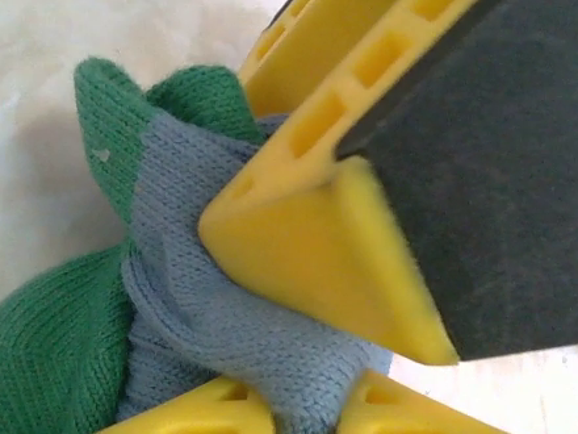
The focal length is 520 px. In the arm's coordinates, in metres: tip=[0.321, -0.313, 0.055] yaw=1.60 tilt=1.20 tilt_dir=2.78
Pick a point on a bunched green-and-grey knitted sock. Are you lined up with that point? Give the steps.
Bunched green-and-grey knitted sock: at (191, 311)
Where the gripper would land if lowered vertically: (305, 398)
Gap right in the image ≈ -0.025 m
Gap up in the image ≈ 0.011 m
Image right, in the arm's axes = (cos(yaw), sin(yaw)) = (cos(1.60), sin(1.60)) = (-0.029, 1.000)
Image up, in the arm's axes = (-sin(yaw), cos(yaw)) = (-1.000, -0.029)
Move = gap right × image right + gap up × image up = -0.025 × (-0.029, 1.000) + 0.011 × (-1.000, -0.029) = (-0.010, -0.025) m
Target = tip + move = (0.321, -0.313) + (-0.010, -0.025) = (0.311, -0.338) m
Distance to move = √((-0.010)² + (-0.025)²) = 0.027 m
Lined up (within 0.02 m)? 0.027 ≥ 0.02, so no
